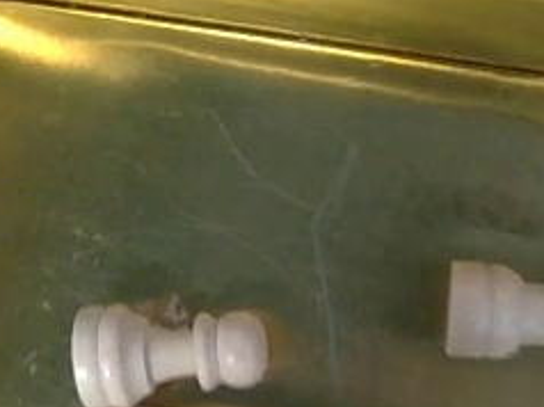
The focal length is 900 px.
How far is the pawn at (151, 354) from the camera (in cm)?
12.8
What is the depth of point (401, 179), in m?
0.138
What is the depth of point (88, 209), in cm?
14.3
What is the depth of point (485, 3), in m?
0.107
